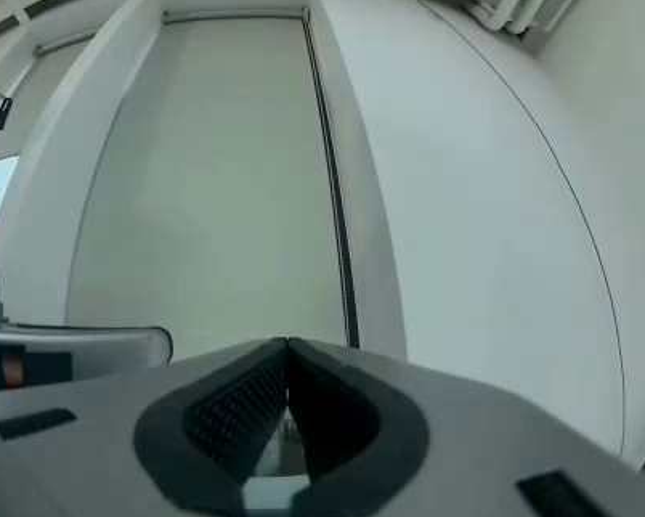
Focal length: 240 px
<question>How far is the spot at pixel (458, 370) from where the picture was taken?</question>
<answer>0.382 meters</answer>
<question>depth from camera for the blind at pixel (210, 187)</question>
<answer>0.580 meters</answer>
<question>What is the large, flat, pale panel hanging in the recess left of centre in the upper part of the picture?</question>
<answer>A roller blind</answer>
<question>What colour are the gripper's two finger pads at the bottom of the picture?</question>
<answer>The finger pads are black.</answer>
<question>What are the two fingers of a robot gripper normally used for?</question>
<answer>Grasping and holding objects</answer>
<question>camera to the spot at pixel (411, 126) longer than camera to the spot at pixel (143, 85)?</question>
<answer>no</answer>
